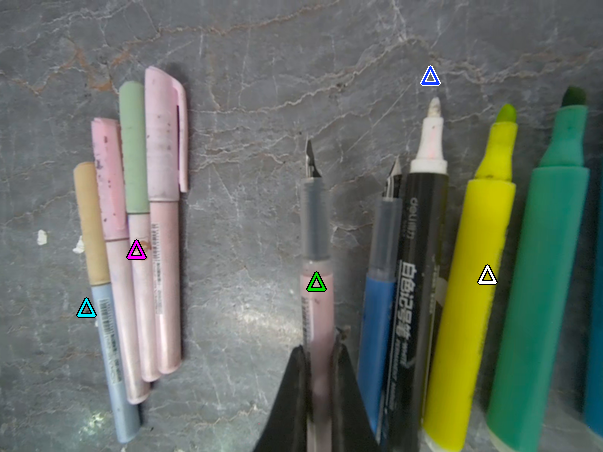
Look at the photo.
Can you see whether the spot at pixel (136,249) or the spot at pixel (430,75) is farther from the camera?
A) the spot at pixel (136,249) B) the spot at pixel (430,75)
A
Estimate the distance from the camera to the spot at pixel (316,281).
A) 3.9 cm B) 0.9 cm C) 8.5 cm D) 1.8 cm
C
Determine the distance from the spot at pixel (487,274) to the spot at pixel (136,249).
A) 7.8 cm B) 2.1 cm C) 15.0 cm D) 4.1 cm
C
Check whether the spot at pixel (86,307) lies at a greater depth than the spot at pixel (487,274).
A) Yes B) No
A
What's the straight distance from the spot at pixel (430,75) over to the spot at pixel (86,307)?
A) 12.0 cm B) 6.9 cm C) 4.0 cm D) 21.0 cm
D
